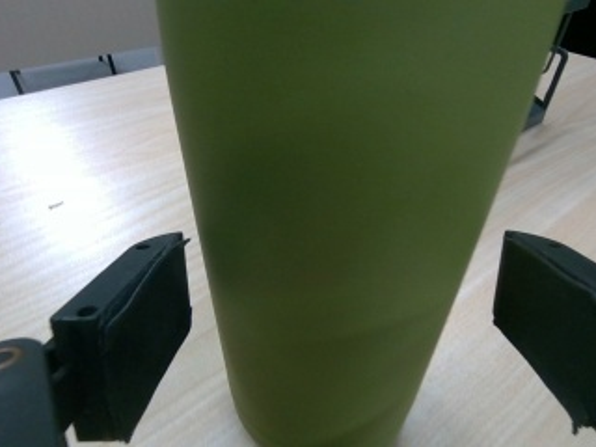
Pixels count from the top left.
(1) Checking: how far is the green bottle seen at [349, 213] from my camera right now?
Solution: Roughly 2.8 in.
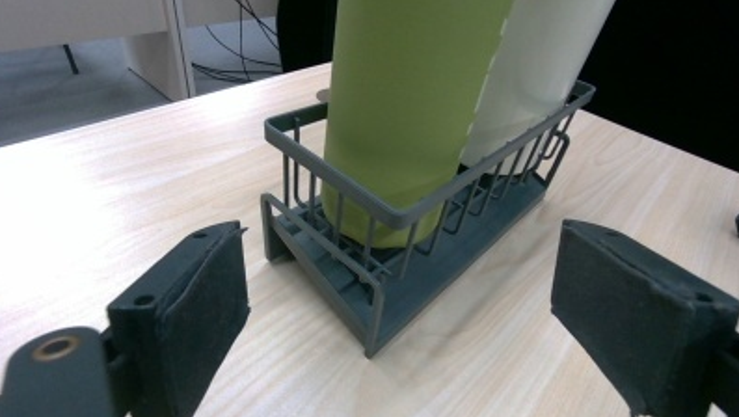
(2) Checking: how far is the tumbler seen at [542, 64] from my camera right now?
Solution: Roughly 9.4 in.
